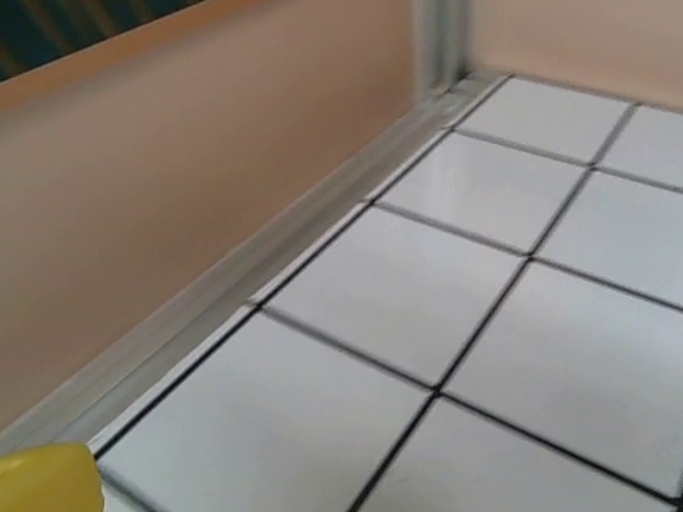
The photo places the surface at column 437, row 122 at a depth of 0.442 m.
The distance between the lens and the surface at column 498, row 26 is 0.505 m.
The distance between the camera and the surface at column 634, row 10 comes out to 0.435 m.
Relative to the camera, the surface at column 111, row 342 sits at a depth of 0.337 m.
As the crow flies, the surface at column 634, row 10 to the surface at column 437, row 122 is 0.168 m.
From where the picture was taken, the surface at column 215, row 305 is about 0.313 m away.
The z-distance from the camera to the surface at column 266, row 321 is 0.303 m.
